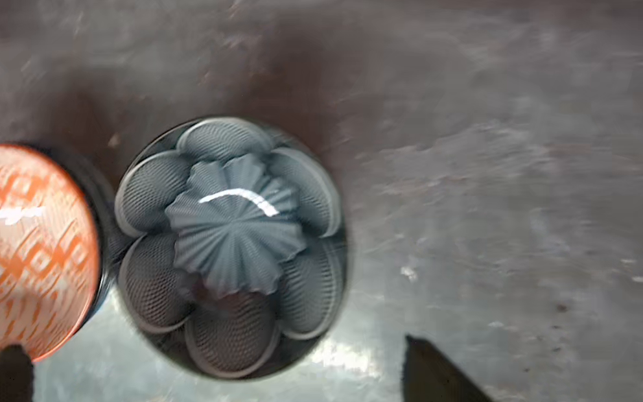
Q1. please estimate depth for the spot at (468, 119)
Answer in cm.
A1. Maybe 30.7 centimeters.

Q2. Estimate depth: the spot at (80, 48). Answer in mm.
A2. Estimated at 287 millimeters.

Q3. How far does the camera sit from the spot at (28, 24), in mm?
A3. The spot at (28, 24) sits about 282 millimeters away.

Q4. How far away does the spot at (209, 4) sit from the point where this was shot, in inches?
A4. Looks like 11.3 inches.

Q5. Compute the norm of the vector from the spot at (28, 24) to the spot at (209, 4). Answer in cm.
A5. That's roughly 14.7 centimeters.

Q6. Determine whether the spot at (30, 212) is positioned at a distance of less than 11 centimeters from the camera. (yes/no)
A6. No

